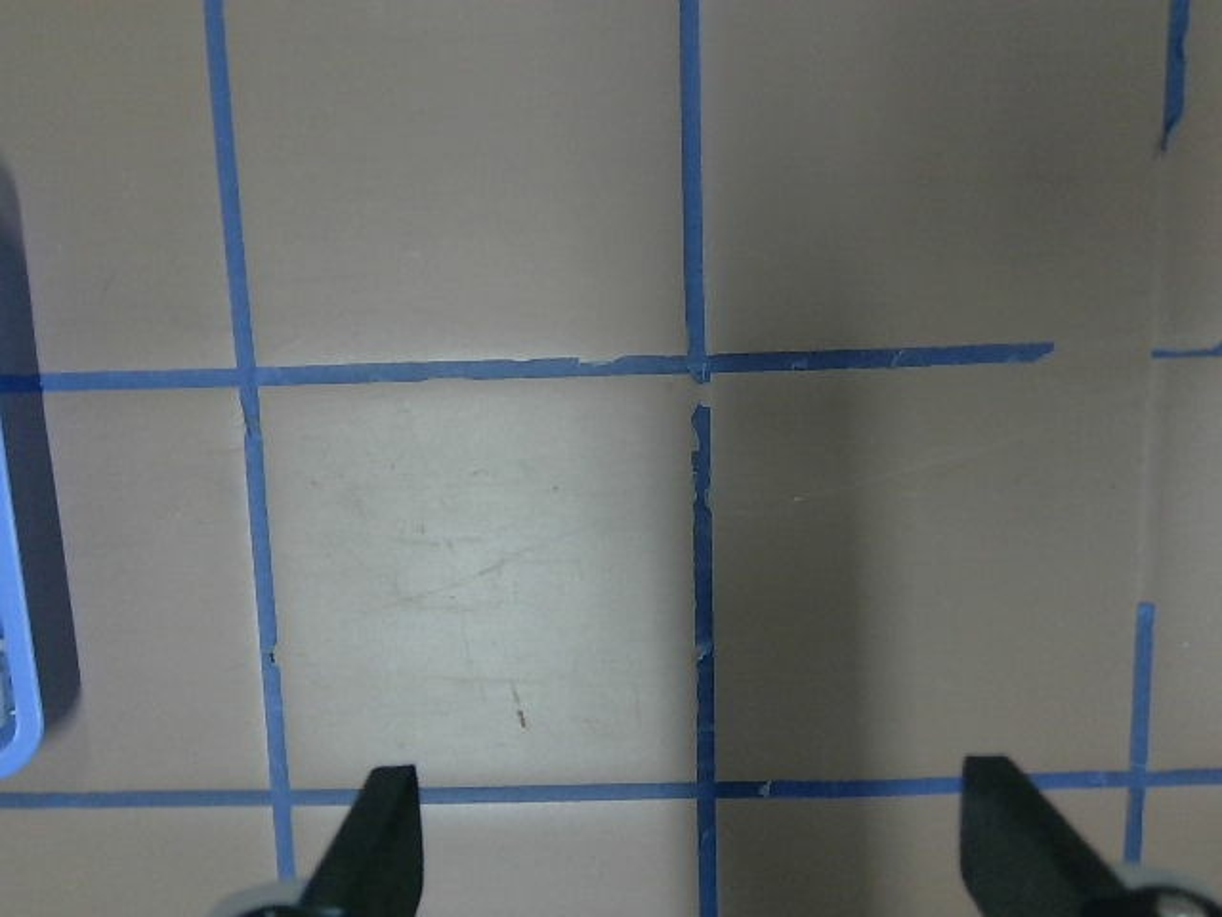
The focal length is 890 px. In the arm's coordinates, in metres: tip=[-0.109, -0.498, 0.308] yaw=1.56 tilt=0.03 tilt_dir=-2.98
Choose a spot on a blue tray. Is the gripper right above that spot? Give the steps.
Blue tray: at (20, 673)
Spot straight below the gripper: (647, 520)
Gap right in the picture ≈ -0.332 m
Gap up in the picture ≈ -0.073 m
Picture right, in the arm's axes = (cos(yaw), sin(yaw)) = (cos(1.56), sin(1.56)) = (0.011, 1.000)
Picture up, in the arm's axes = (-sin(yaw), cos(yaw)) = (-1.000, 0.011)
Move = gap right · picture right + gap up · picture up = -0.332 · (0.011, 1.000) + (-0.073) · (-1.000, 0.011) = (0.069, -0.333) m
New position = tip + move = (-0.109, -0.498) + (0.069, -0.333) = (-0.040, -0.831) m
Distance to move = √(0.069² + (-0.333)²) = 0.340 m
Lined up (within 0.02 m)? 0.340 ≥ 0.02, so no
